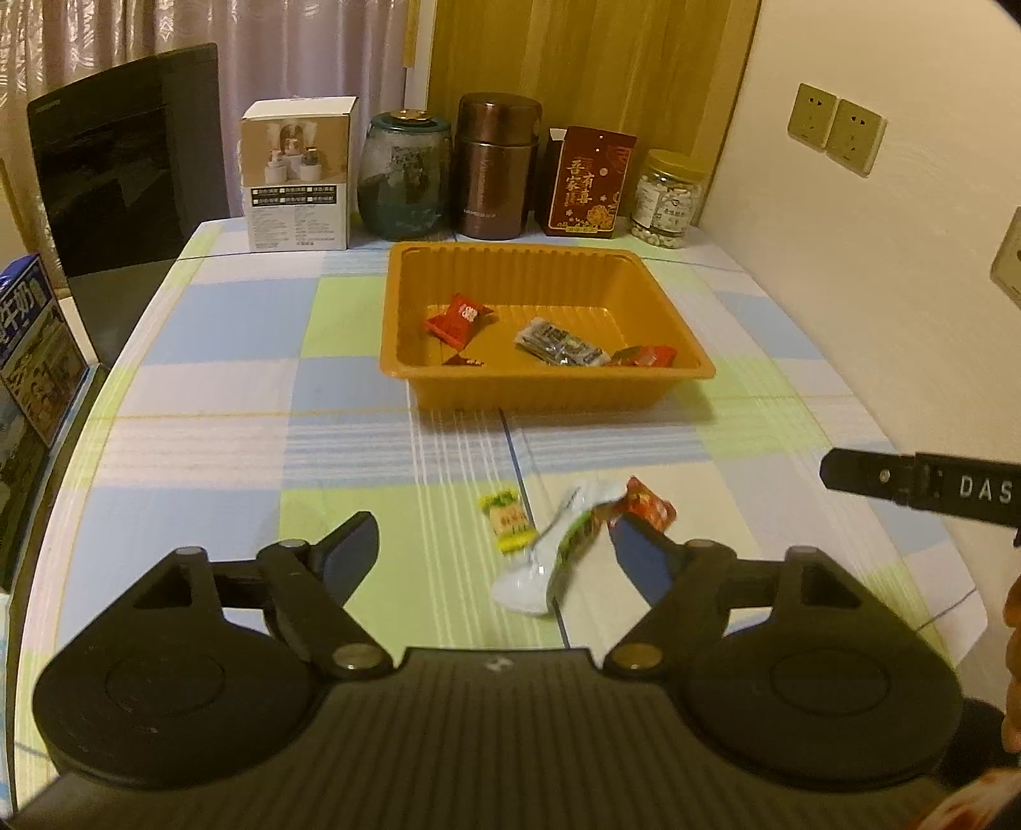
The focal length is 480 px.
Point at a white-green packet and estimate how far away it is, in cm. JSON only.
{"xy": [556, 565], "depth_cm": 27.4}
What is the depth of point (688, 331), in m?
0.412
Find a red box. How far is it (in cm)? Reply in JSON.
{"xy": [588, 182], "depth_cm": 60.3}
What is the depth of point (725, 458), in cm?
39.1
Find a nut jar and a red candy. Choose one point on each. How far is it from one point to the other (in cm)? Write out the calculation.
Nut jar: at (667, 198), depth ≈ 63.6 cm
Red candy: at (458, 318), depth ≈ 45.5 cm
Gap in the image plane ≈ 36.9 cm
Depth gap = 63.6 - 45.5 = 18.1 cm
Total distance = sqrt(gap in the image plane^2 + depth gap^2) = sqrt(36.9^2 + 18.1^2) = 41.1 cm
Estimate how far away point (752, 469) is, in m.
0.385
